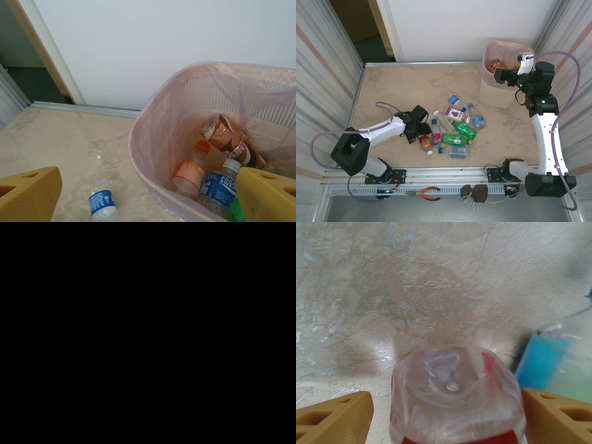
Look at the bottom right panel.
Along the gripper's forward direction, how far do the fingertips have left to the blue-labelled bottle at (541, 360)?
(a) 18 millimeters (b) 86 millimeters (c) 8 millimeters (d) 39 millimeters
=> d
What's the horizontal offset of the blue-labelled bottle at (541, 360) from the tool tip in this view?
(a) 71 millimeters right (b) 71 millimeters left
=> a
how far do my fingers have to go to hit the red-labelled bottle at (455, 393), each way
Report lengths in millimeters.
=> 5 millimeters right, 16 millimeters up, 13 millimeters back.
